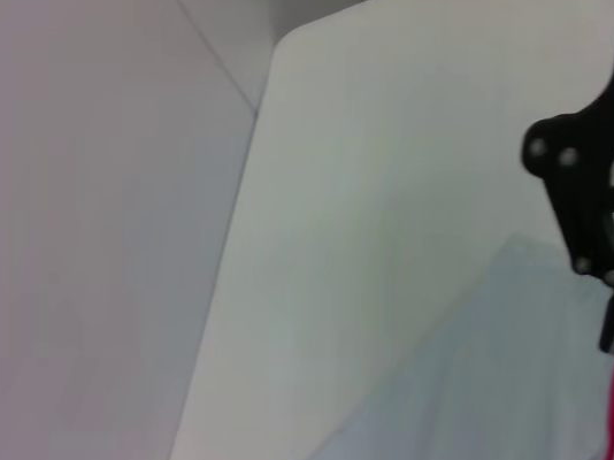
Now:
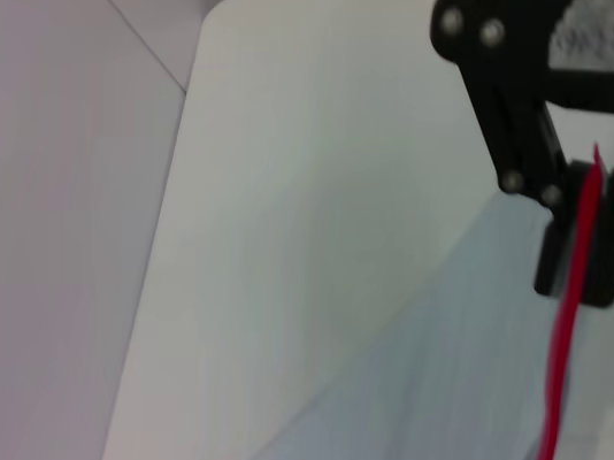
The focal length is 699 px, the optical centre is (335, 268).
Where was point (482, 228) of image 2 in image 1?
[525, 254]
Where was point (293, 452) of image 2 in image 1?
[349, 442]
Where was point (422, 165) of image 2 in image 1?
[473, 194]
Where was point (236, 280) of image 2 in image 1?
[301, 289]
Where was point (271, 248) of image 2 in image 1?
[334, 263]
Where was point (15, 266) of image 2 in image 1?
[117, 269]
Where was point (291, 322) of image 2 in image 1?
[350, 329]
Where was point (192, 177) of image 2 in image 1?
[263, 194]
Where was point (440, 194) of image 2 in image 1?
[489, 222]
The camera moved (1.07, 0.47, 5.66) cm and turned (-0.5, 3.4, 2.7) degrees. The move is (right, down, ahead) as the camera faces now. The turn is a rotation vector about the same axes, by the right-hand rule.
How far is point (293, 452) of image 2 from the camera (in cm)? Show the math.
Same point in image 1: (349, 442)
Lens distortion: small
Corrected for the turn = (349, 442) rotated by (0.5, -3.4, -2.7) degrees = (316, 436)
Disparity in x = 316 - 293 = 23 px
Pixels from centre = 316 - 335 = -19 px
Depth = (focal length * move right - pixels from centre * move ahead) / disparity = (699 * 1.07 - (-19) * 5.66) / 23 = (747.93 - (-107.54)) / 23 = 855.47 / 23 = 37.2 cm
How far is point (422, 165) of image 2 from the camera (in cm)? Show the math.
Same point in image 1: (473, 194)
Lens distortion: small
Corrected for the turn = (473, 194) rotated by (0.5, -3.4, -2.7) degrees = (427, 183)
Disparity in y = 183 - 165 = 18 px
Pixels from centre = 183 - 268 = -85 px
Depth = (focal length * move down - pixels from centre * move ahead) / disparity = (699 * 0.47 - (-85) * 5.66) / 18 = (328.53 - (-481.1)) / 18 = 809.63 / 18 = 45.0 cm
